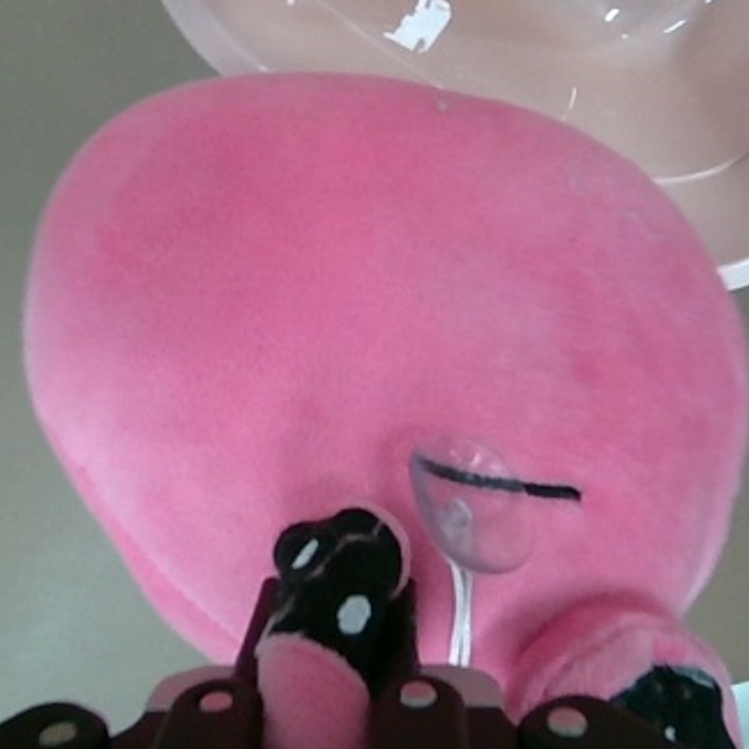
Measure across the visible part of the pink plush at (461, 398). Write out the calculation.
True span ≈ 16.2 cm
Edge pixels: (26, 358), (746, 425)
Span in the image = sqrt((746 - 26)^2 + (425 - 358)^2) = 723 px
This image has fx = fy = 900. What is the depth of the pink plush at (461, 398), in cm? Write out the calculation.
Depth = focal length * true span / span in the image = 900 * 16.2 / 723 = 20.2 cm
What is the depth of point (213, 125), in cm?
21.5
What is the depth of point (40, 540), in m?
0.750
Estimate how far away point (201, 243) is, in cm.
20.0
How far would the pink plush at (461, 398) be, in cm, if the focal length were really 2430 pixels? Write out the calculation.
Depth = focal length * true span / span in the image = 2430 * 16.2 / 723 = 54.4 cm
